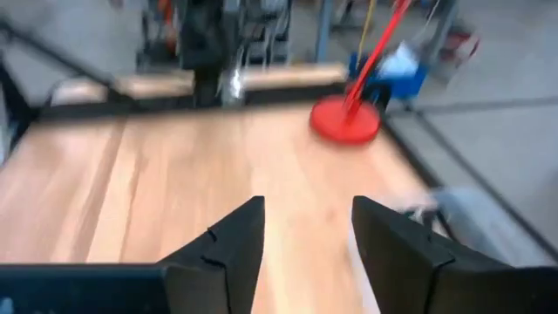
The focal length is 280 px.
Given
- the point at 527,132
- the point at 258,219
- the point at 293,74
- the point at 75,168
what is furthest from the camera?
the point at 527,132

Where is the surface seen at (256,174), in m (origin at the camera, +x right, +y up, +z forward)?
(-0.041, -0.028, 0.498)

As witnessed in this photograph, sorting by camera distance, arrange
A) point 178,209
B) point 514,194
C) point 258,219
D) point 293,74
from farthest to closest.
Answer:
point 514,194 → point 293,74 → point 178,209 → point 258,219

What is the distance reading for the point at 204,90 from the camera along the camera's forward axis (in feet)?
1.988

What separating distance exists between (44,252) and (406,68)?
2.430m

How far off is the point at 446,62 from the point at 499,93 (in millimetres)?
605

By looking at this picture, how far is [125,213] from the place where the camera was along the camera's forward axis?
16.69 inches

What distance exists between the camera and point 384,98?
27.49 inches

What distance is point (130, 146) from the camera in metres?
0.534

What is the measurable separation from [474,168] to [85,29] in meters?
3.877

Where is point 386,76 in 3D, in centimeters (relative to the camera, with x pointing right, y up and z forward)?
(83.5, 64.4, 220.0)

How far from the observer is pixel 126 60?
2.533 m

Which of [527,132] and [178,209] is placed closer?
[178,209]

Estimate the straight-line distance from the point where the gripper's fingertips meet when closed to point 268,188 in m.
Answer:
0.367

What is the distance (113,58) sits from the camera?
101.04 inches

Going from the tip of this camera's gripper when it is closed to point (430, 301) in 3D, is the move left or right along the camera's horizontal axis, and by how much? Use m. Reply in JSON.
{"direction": "right", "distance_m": 0.022}

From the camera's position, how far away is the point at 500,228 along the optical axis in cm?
36.0

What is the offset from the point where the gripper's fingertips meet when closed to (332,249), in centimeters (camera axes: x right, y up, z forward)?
(6.3, -11.1, 28.8)

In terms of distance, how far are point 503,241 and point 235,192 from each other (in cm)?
37.8

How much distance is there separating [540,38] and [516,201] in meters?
3.232

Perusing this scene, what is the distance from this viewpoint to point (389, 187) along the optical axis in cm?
48.8

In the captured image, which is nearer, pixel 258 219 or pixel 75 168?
pixel 258 219

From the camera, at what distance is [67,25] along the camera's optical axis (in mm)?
3079

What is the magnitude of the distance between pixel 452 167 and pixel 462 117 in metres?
0.657

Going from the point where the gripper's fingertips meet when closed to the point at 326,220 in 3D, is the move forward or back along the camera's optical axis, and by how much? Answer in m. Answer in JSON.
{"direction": "forward", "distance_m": 0.324}

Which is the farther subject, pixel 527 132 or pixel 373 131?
pixel 527 132

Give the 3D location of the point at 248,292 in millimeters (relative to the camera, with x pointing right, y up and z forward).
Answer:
(-9, -38, 79)
